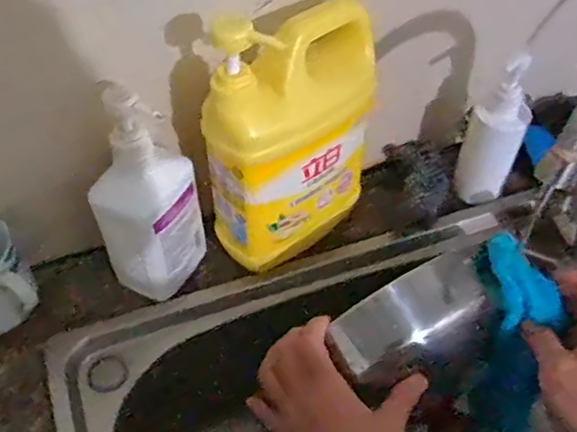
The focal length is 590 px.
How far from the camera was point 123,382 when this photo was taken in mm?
501

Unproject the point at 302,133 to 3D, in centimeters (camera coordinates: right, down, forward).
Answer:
(1.0, -6.3, 45.9)

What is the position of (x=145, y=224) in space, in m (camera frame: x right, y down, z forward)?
(-0.114, 0.007, 0.467)

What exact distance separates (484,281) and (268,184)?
0.604 feet

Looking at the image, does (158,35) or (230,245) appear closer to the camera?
(158,35)

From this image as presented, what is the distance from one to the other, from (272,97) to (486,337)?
248 millimetres

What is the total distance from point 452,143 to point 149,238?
337 millimetres

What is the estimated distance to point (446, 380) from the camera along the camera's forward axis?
46.3 cm

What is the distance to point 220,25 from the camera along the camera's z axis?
0.38m

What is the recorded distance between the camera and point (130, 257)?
493mm

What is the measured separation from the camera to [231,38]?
15.04 inches

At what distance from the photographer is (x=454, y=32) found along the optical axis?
1.884 ft

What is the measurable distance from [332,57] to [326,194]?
124 millimetres

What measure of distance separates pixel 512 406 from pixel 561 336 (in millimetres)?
64

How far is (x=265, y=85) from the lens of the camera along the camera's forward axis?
0.43m

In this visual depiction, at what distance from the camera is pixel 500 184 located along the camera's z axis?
0.60 metres

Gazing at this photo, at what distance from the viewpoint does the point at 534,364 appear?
439 millimetres

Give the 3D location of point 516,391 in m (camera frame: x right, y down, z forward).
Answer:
(0.172, 0.133, 0.440)

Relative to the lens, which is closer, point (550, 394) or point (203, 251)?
point (550, 394)

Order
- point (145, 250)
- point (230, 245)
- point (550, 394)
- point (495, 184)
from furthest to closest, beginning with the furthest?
point (495, 184) → point (230, 245) → point (145, 250) → point (550, 394)

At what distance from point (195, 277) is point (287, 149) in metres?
0.18

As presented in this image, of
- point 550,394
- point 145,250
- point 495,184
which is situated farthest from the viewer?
point 495,184
